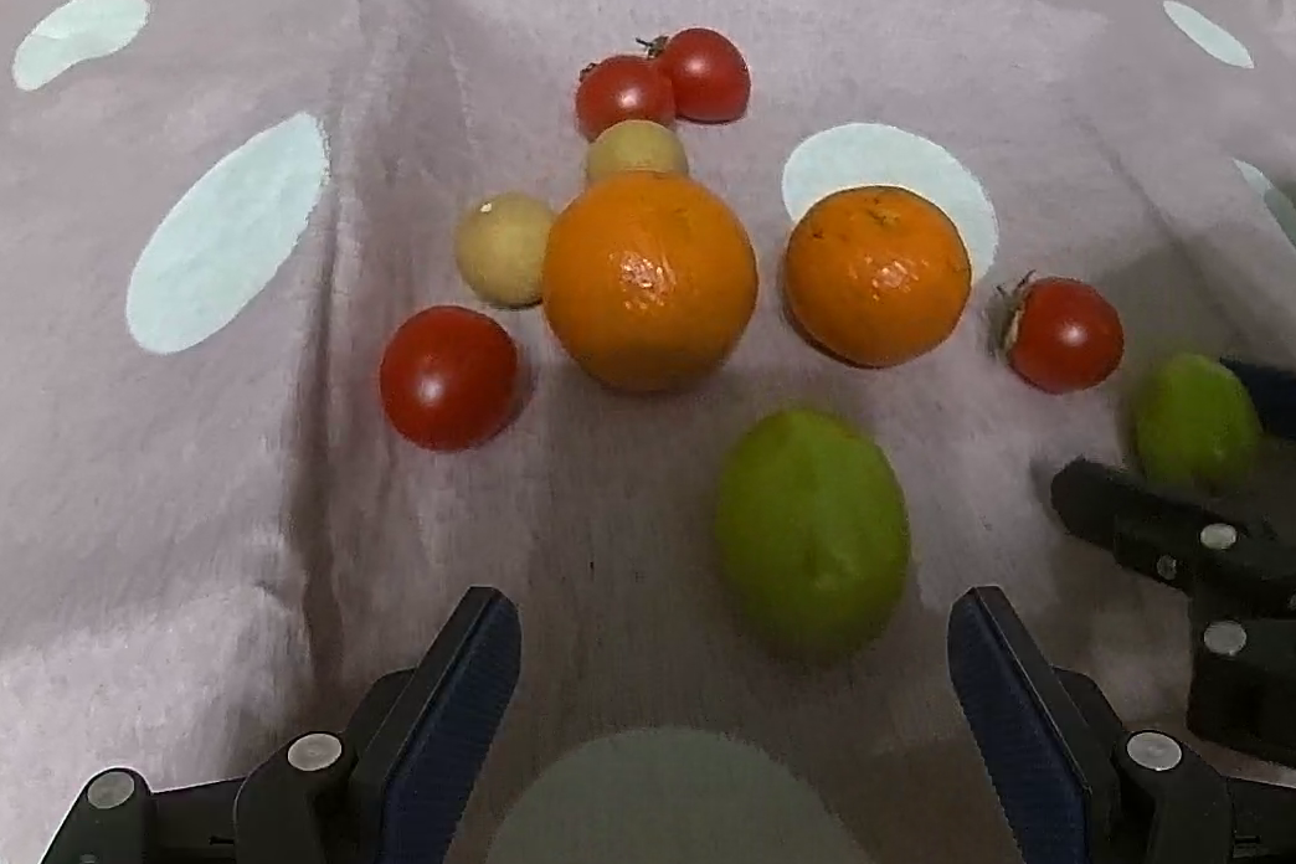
**For the green lime, is its width over 8.3 centimeters?**
no

**What's the camera's distance to the green lime?**
12.5 centimeters

**What's the length of the vector from the green lime at column 814, row 531 to the pink dotted cloth at column 250, row 420?**
10.3 centimeters

